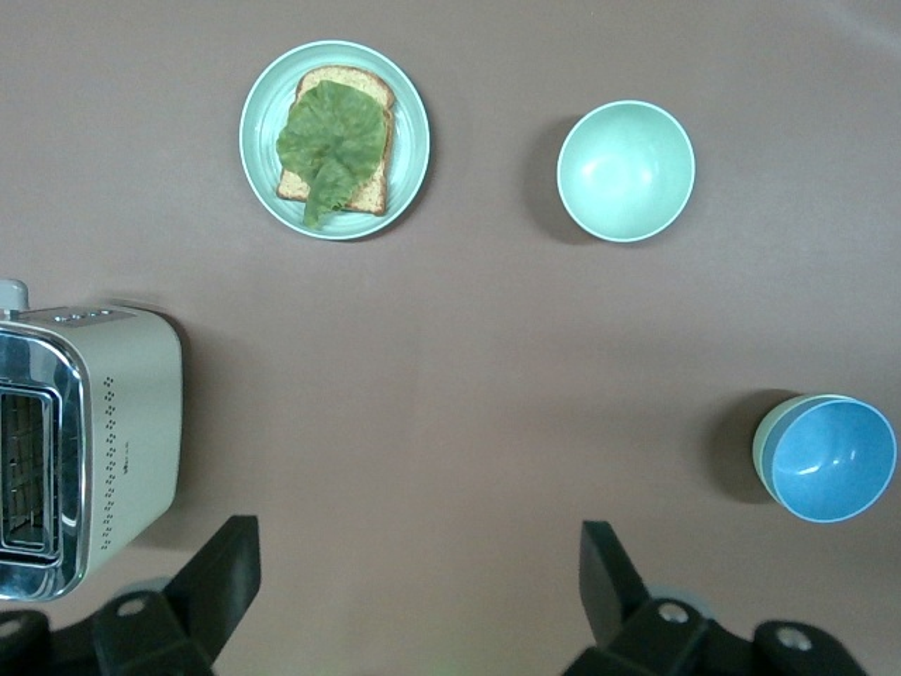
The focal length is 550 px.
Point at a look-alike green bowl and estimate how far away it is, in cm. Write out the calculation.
Location: (627, 155)
Edges: (626, 100), (626, 241)
Size in the image = 241 - 100 = 141 px
True size: about 13.5 cm
Depth = focal length * true size / size in the image = 550 * 13.5 / 141 = 52.7 cm
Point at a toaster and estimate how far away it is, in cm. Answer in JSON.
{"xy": [89, 372], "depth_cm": 45.8}
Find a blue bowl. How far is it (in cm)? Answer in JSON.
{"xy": [824, 447], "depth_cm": 60.4}
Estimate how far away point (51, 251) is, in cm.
61.1
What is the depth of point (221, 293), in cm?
61.5
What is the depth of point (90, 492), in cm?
47.2
